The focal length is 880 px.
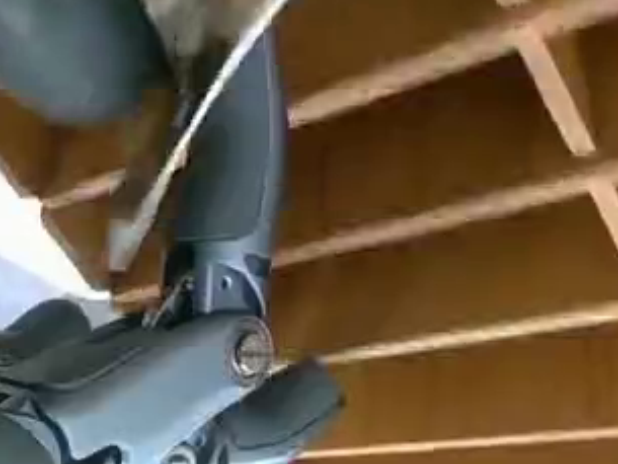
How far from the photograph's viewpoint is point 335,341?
0.177 metres

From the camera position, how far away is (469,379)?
190mm

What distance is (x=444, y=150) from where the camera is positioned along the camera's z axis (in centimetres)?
15.7

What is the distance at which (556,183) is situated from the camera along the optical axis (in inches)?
5.58

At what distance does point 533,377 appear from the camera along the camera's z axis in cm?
18.3

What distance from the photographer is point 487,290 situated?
166mm

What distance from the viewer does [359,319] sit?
17.7cm

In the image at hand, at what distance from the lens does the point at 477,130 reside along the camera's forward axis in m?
0.155
